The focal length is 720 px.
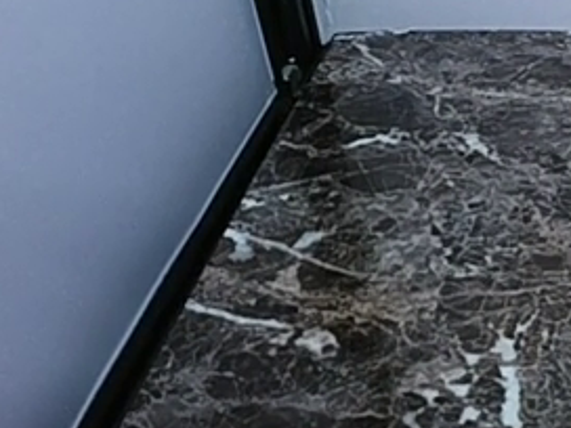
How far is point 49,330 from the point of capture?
288mm

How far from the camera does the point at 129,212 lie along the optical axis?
34.2 cm

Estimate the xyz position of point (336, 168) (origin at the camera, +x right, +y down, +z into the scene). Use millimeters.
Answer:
(24, -21, 340)

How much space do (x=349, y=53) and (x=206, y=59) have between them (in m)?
0.086

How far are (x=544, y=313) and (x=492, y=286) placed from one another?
24 mm

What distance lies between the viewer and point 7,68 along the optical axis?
26.0 cm

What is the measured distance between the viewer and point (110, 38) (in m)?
0.321

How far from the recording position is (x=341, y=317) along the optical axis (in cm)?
26.9

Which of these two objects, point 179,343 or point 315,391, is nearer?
point 315,391

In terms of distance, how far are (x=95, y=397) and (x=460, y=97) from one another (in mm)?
233

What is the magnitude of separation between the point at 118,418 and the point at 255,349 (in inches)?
2.29

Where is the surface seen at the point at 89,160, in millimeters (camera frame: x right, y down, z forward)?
(-87, -23, 313)

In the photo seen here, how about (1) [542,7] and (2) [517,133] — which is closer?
(2) [517,133]

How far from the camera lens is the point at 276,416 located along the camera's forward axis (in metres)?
0.241

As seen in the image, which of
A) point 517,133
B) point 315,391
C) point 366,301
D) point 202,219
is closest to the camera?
point 315,391

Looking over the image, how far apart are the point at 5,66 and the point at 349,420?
0.181 meters

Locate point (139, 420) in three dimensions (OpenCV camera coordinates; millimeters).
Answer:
(-53, 75, 251)

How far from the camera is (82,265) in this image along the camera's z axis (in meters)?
0.310

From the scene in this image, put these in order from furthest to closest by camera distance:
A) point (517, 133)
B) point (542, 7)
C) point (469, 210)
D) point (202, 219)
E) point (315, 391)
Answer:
point (542, 7) → point (202, 219) → point (517, 133) → point (469, 210) → point (315, 391)

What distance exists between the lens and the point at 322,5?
1.559ft

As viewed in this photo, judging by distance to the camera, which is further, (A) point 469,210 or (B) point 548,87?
(B) point 548,87

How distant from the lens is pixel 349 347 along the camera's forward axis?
25.7 cm

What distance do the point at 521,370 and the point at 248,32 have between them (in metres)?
0.303
